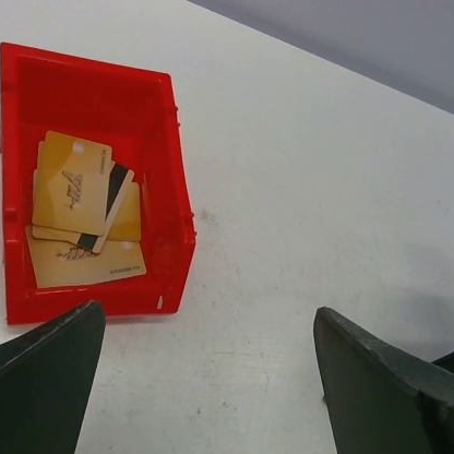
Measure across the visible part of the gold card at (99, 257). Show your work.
Real span ≈ 8.5 cm
Endpoints: (31, 257), (142, 257)
Span in the image = 142 - 31 = 111 px
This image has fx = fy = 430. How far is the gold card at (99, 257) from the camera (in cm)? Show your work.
Depth = focal length * real span / span in the image = 430 * 8.5 / 111 = 32.9 cm
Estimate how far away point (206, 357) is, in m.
0.363
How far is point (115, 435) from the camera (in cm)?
31.3
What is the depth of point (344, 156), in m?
0.517
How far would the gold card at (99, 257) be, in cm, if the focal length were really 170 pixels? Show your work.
Depth = focal length * real span / span in the image = 170 * 8.5 / 111 = 13.0 cm
